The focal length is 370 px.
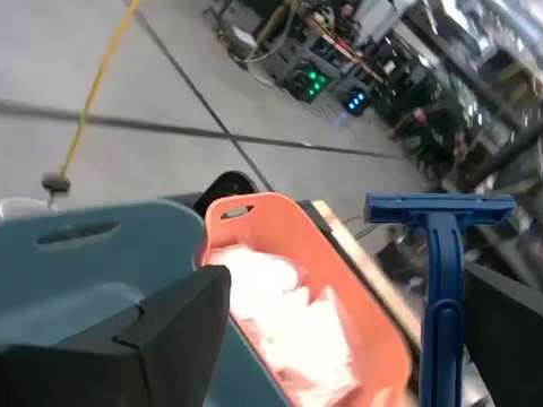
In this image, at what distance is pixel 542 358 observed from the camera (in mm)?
65

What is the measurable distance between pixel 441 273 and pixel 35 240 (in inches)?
7.25

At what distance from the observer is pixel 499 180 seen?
0.949 meters

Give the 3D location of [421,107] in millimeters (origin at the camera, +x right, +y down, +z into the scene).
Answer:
(2106, -1344, 4976)

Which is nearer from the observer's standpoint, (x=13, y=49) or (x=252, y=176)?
(x=13, y=49)

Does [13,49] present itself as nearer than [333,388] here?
No

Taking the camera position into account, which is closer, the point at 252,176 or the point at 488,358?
the point at 488,358

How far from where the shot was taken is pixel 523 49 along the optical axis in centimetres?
422.2

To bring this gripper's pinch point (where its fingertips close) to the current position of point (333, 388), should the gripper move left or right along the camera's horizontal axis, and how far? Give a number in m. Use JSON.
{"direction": "right", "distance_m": 0.027}

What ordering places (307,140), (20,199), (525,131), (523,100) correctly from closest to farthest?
(525,131), (20,199), (307,140), (523,100)

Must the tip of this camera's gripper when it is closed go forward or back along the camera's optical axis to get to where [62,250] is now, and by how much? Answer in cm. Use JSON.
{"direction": "forward", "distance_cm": 9.9}

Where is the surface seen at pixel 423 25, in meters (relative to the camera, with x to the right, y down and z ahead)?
(2.048, -2.402, 4.760)

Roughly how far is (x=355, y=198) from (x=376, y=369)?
3237mm

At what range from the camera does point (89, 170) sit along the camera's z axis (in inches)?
60.57

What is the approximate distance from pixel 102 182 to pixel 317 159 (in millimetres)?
2247

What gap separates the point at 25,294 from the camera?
0.208 m

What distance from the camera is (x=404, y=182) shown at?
199.95 inches

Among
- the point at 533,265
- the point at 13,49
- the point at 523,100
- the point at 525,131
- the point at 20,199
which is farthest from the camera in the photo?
the point at 523,100

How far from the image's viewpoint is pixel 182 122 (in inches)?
89.83

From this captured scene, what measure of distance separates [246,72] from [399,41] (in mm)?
2484

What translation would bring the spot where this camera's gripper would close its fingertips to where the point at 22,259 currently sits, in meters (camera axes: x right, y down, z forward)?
(-0.141, 0.007, 0.080)

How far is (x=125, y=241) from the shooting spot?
237 mm

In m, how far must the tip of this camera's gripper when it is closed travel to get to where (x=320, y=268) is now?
0.241

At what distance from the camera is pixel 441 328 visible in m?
0.088

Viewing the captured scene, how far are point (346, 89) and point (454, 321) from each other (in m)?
5.591

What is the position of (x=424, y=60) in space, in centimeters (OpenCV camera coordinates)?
(208.8, -195.1, 481.7)

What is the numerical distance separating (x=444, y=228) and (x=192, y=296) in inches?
2.71
